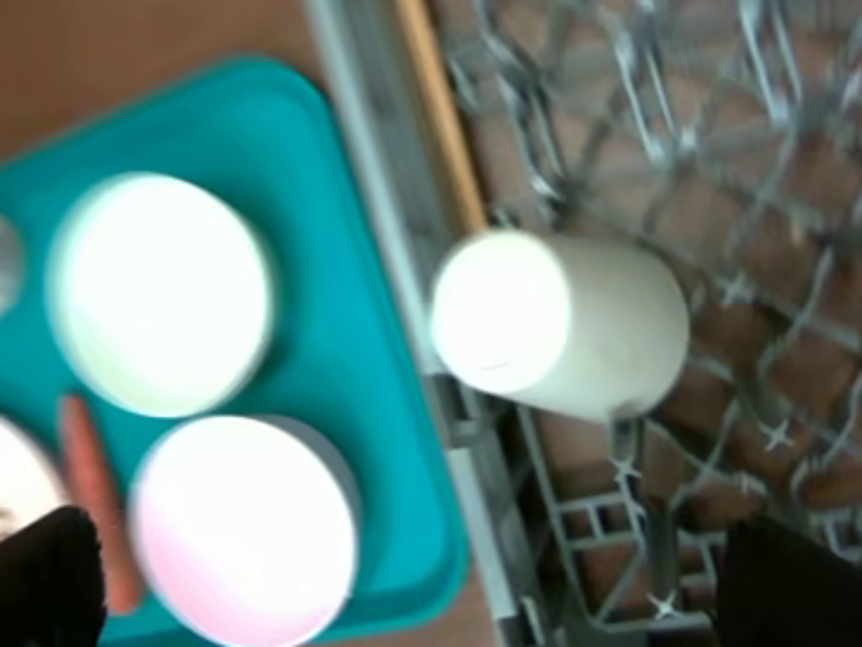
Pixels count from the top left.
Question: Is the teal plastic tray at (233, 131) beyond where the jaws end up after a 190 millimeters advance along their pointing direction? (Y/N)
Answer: Y

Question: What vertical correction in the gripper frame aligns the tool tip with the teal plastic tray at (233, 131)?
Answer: Move 31 millimeters down.

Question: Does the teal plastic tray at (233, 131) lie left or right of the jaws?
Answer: Left, I think.

